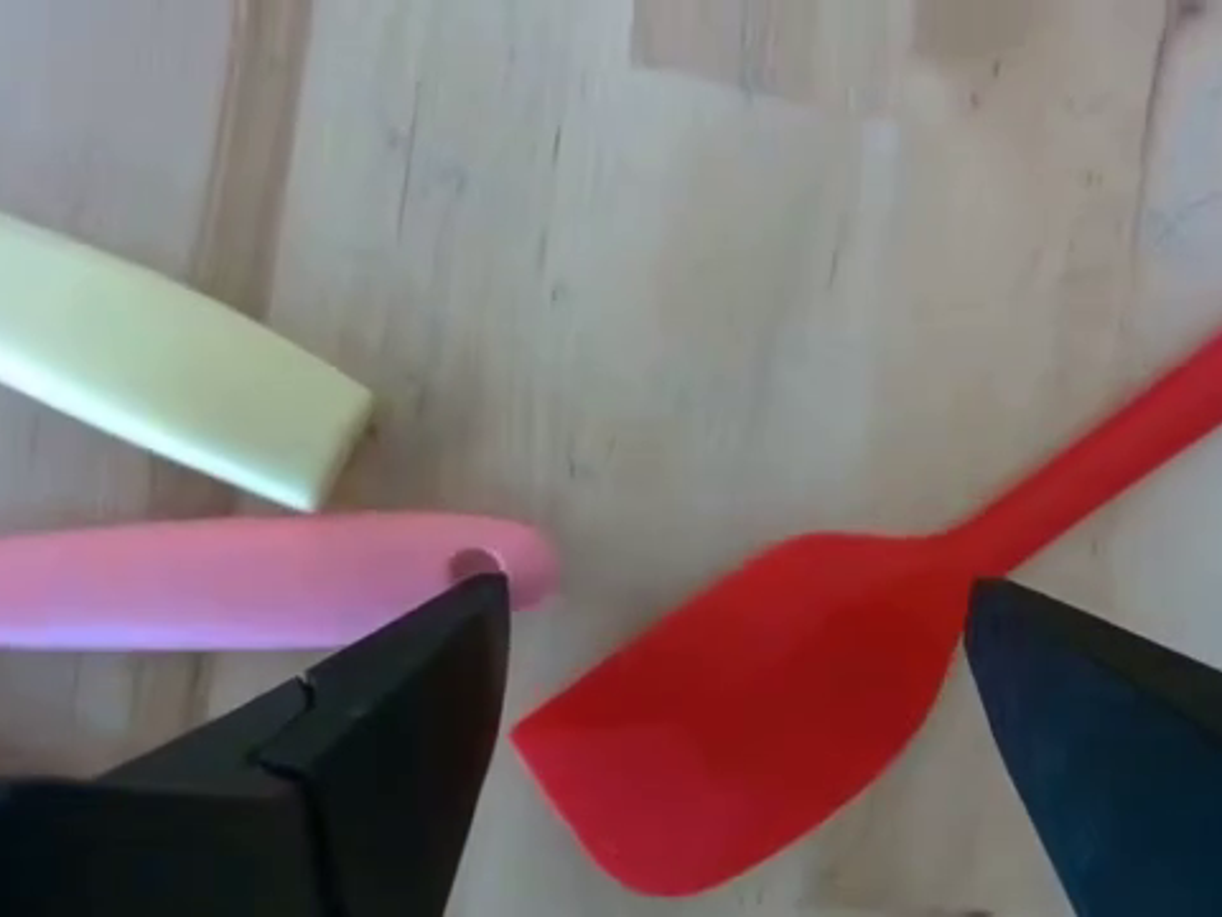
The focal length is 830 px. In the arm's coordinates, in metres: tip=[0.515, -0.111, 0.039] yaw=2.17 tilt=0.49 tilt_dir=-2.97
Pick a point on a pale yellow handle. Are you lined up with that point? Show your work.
Pale yellow handle: at (105, 345)
Going straight down, the gripper lands at: (721, 603)
Gap right in the image: about -0.079 m
Gap up in the image: about 0.032 m
Image right, in the arm's axes = (cos(yaw), sin(yaw)) = (cos(2.17), sin(2.17)) = (-0.564, 0.826)
Image up, in the arm's axes = (-sin(yaw), cos(yaw)) = (-0.826, -0.564)
Move = gap right * image right + gap up * image up = -0.079 * (-0.564, 0.826) + 0.032 * (-0.826, -0.564) = (0.018, -0.083) m
New position = tip + move = (0.515, -0.111) + (0.018, -0.083) = (0.533, -0.194) m
Distance to move = sqrt(0.018^2 + (-0.083)^2) = 0.085 m
Lined up (within 0.02 m)? 0.085 >= 0.02, so no
